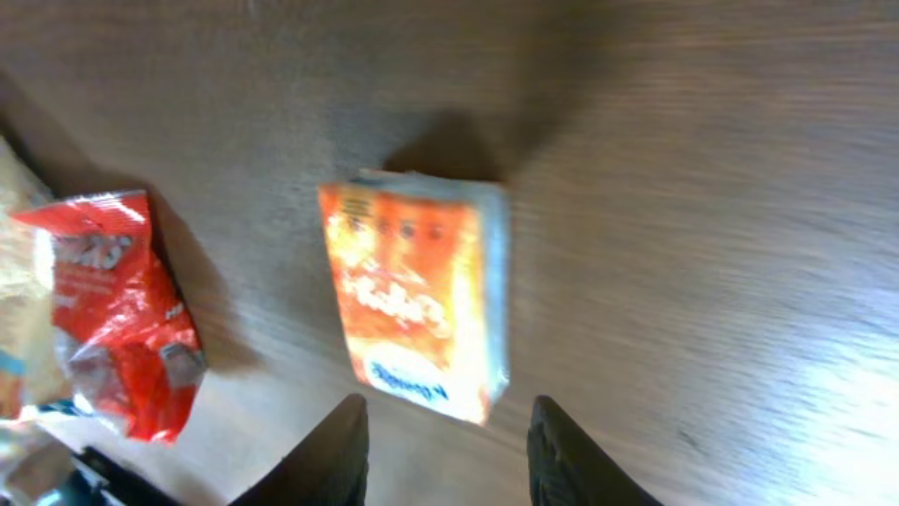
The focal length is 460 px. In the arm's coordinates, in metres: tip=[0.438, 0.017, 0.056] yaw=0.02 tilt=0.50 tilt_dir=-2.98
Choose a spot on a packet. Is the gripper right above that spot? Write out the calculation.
Packet: pixel (129, 356)
Spot straight below the gripper: (539, 281)
Gap right in the image ≈ -0.224 m
Gap up in the image ≈ -0.102 m
Image right, in the arm's axes = (cos(yaw), sin(yaw)) = (cos(0.02), sin(0.02)) = (1.000, 0.020)
Image up, in the arm's axes = (-sin(yaw), cos(yaw)) = (-0.020, 1.000)
Move = gap right × image right + gap up × image up = -0.224 × (1.000, 0.020) + (-0.102) × (-0.020, 1.000) = (-0.222, -0.106) m
New position = tip + move = (0.438, 0.017) + (-0.222, -0.106) = (0.216, -0.089) m
Distance to move = √((-0.222)² + (-0.106)²) = 0.246 m
Lined up (within 0.02 m)? 0.246 ≥ 0.02, so no
